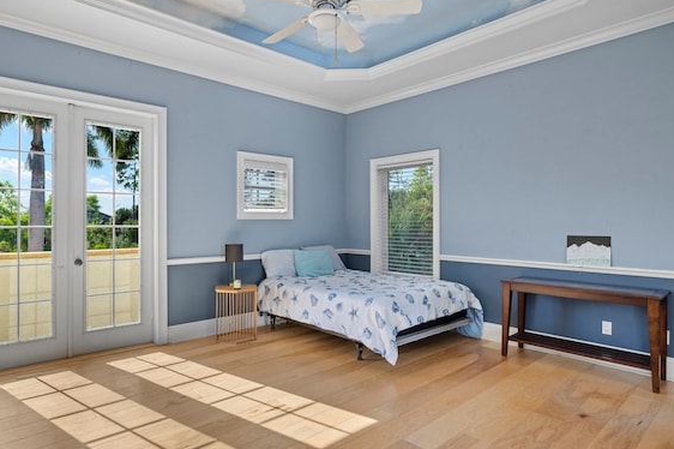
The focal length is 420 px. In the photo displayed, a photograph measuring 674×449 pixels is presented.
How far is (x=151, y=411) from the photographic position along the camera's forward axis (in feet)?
9.10

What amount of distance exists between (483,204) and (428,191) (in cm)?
80

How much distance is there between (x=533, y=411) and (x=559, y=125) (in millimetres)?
2672

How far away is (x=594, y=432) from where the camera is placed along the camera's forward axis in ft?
8.55

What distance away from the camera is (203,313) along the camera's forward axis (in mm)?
4650

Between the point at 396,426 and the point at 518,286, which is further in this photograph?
the point at 518,286

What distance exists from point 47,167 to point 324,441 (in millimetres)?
3329

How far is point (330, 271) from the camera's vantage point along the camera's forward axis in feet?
17.5

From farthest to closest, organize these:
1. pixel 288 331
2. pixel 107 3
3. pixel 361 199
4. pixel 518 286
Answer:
pixel 361 199 > pixel 288 331 > pixel 518 286 > pixel 107 3

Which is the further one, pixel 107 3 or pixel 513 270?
pixel 513 270

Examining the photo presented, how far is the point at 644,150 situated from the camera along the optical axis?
3.65 metres

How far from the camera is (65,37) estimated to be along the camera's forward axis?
371 cm

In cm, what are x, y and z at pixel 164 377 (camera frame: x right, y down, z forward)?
(-141, 125, 338)

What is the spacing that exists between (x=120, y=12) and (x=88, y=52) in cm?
76

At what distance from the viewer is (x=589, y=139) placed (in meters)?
3.95

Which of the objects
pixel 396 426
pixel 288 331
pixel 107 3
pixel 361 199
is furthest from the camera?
pixel 361 199

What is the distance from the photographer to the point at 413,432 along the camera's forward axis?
8.38 feet

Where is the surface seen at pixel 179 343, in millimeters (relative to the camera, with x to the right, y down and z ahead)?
(-1668, 1260, 4370)

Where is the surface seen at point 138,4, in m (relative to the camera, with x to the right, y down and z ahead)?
(-1.67, -1.85, 3.47)

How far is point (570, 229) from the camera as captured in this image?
405 centimetres

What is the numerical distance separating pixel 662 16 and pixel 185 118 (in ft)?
14.6

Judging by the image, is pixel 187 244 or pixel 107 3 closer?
pixel 107 3

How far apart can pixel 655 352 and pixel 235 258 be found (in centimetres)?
374
